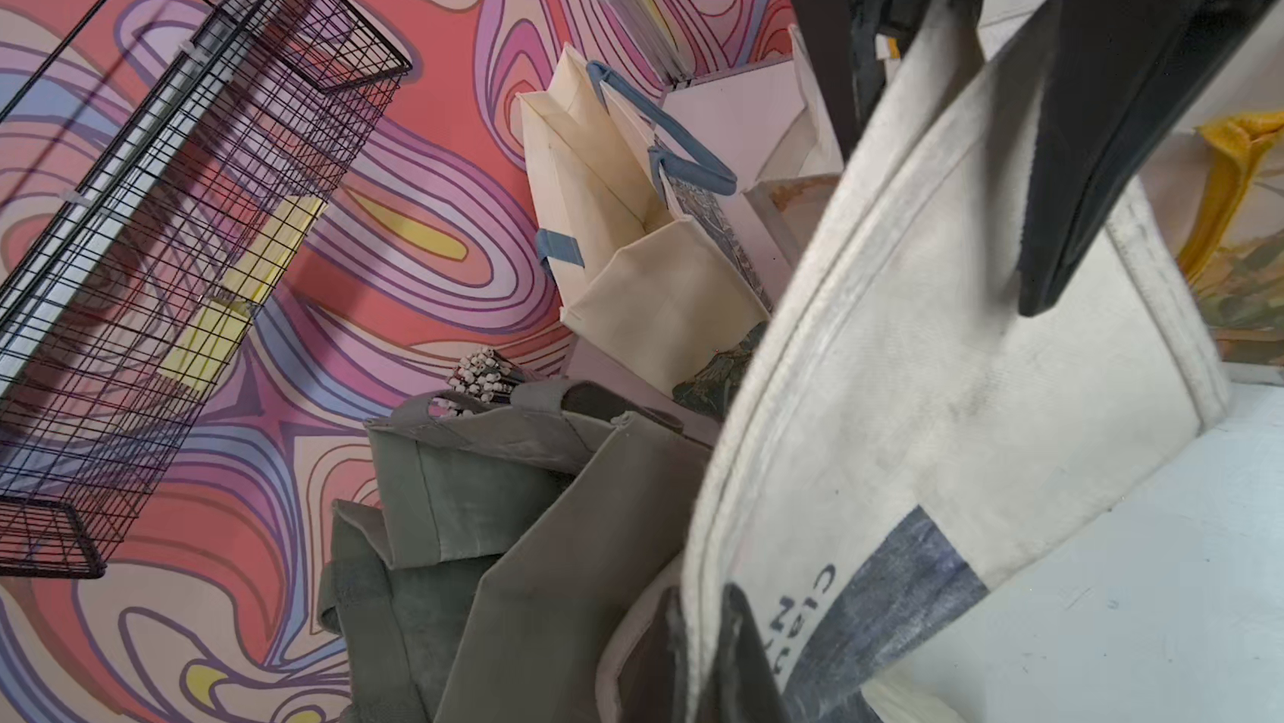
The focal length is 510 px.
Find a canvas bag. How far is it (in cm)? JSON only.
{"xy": [661, 301], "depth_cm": 39.9}
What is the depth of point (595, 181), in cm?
59.9
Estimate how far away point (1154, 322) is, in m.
0.147
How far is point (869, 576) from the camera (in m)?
0.144
